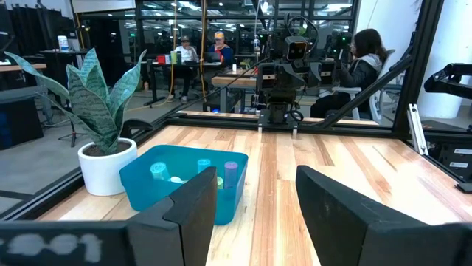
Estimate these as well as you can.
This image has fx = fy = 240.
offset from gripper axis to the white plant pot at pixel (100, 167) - left: 0.236 meters, then down: 0.127 meters
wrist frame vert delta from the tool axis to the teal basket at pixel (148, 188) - down: 0.139 meters
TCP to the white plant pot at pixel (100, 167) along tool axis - 0.251 meters
